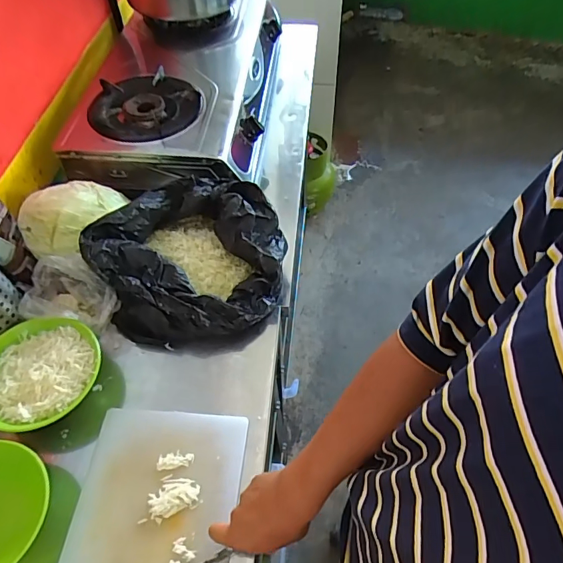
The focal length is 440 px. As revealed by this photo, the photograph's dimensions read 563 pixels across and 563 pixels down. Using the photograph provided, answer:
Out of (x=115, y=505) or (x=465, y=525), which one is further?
(x=115, y=505)

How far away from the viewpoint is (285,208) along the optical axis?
2.973 ft

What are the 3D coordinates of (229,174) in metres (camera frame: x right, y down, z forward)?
(-0.096, -0.197, 0.849)

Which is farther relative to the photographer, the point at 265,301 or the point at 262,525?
the point at 265,301

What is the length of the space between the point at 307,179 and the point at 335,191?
0.274 metres

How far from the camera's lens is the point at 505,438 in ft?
0.763

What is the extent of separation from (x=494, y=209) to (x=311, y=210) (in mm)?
840

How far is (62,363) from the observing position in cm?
64.3

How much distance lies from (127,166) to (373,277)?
1.100 metres

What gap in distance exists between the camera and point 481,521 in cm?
24.5

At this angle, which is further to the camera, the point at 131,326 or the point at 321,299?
the point at 321,299

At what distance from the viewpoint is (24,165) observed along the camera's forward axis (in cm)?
87.1

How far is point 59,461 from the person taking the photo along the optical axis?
2.184 ft

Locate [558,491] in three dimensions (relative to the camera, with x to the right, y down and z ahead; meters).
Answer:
(0.133, 0.101, 0.197)

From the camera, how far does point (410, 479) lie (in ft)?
1.064

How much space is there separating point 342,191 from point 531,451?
1864mm

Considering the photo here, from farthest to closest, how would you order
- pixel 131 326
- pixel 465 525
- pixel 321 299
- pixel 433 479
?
pixel 321 299, pixel 131 326, pixel 433 479, pixel 465 525

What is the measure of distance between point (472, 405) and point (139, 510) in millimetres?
478

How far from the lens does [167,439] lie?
61.7cm

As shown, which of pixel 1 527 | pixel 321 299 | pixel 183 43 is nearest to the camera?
pixel 1 527

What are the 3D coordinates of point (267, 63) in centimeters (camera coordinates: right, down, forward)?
(-2.9, -51.7, 110.0)

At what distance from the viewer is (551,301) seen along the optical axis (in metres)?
0.232

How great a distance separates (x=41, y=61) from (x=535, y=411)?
1025 millimetres
